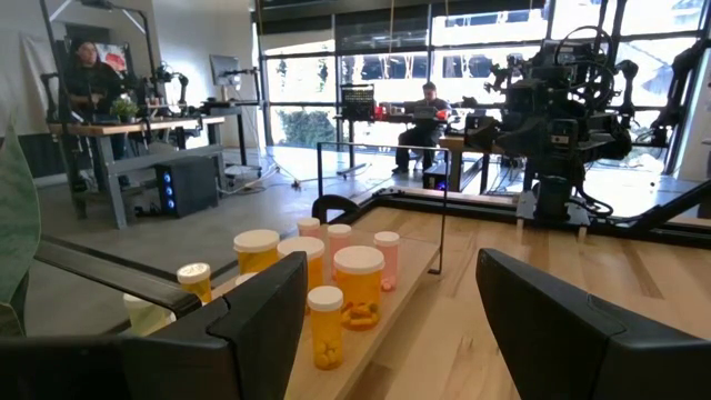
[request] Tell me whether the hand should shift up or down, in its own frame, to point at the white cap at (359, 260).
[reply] down
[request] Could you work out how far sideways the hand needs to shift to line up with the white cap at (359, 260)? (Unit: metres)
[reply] left 0.011 m
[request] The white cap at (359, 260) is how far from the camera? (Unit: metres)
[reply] 0.325 m
